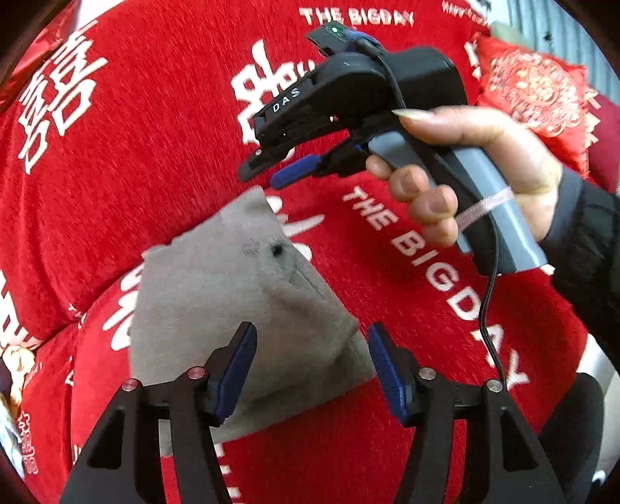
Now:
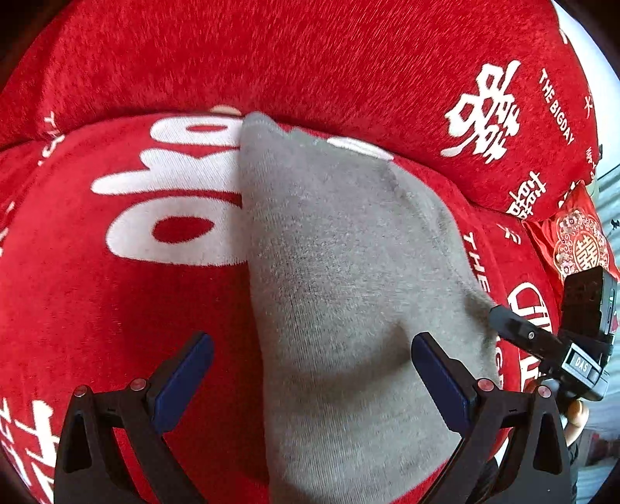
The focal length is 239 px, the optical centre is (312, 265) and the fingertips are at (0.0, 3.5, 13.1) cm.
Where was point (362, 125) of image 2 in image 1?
[213, 199]
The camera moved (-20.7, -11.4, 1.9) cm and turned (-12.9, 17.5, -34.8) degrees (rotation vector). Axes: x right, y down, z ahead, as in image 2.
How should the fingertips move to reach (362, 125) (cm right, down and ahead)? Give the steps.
In image 1: (213, 199)
Lens distortion: too large to triangulate
Depth ~ 25.0 cm
Right of the camera ~ 6.0 cm
Down from the camera ~ -16.9 cm
Offset = (right, down, depth) - fingertips = (6.0, -16.9, 25.0) - (0.0, 3.5, 13.1) = (6.0, -20.4, 11.9) cm
Between the fingers? no
